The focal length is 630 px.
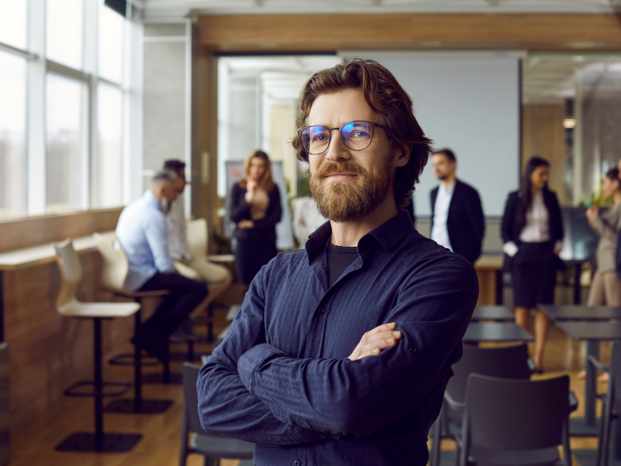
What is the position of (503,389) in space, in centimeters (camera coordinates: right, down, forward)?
(69, 56, 225)

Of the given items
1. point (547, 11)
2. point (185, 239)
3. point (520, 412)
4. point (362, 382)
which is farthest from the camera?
point (547, 11)

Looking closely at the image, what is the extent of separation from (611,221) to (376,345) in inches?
192

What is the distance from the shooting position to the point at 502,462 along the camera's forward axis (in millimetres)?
2422

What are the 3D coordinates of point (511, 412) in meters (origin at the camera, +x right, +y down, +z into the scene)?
(0.72, 0.64, 2.25)

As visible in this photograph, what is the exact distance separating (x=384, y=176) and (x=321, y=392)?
1.37 feet

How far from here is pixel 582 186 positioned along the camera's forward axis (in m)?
7.96

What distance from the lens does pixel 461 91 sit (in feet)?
24.9

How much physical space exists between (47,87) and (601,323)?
14.6 feet

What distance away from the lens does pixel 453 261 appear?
1.18 metres

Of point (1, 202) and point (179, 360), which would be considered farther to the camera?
point (179, 360)

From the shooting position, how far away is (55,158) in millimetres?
5397

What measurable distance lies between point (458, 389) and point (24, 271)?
2876 millimetres

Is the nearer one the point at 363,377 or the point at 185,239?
the point at 363,377

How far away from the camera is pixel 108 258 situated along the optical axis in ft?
14.9

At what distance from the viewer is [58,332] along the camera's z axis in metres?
4.60

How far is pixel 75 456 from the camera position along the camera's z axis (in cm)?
359

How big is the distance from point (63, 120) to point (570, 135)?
6.03 m

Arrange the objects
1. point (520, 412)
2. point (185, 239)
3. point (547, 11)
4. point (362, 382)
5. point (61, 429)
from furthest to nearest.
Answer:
point (547, 11) → point (185, 239) → point (61, 429) → point (520, 412) → point (362, 382)

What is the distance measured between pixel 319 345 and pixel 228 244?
6.89 meters

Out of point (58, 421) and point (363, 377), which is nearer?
point (363, 377)

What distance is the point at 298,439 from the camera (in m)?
1.14

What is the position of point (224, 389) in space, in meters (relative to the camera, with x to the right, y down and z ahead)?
(-0.17, 0.31, 1.26)
